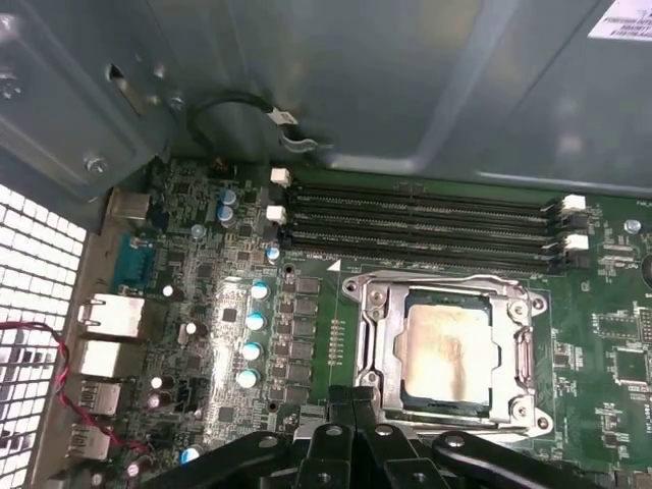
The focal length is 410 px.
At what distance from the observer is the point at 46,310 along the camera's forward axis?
151 mm

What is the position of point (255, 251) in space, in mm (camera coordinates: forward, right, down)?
(208, -35, 1)

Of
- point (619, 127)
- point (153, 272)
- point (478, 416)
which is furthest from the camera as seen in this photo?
point (153, 272)

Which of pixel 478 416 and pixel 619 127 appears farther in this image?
pixel 478 416

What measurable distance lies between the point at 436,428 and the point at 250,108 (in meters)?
0.165

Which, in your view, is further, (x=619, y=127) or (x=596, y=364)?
(x=596, y=364)

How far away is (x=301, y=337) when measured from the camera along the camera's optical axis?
0.642ft

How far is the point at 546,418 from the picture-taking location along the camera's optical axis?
0.186 metres

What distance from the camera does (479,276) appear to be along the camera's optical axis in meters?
0.201

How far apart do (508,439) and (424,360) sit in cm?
5.2

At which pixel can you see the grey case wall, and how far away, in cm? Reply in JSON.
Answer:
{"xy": [408, 82], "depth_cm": 15.3}

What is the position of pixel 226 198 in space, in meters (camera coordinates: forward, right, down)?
(0.207, -0.050, -0.026)

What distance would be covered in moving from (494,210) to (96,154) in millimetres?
185

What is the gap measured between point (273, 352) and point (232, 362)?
0.020 metres

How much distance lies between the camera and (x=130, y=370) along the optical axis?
0.181 metres

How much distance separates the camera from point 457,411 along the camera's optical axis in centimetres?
18.4

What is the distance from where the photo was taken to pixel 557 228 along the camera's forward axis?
0.201 metres

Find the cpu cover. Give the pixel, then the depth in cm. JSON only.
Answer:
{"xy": [387, 351], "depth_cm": 19.0}

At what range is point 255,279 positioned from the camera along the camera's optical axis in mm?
205
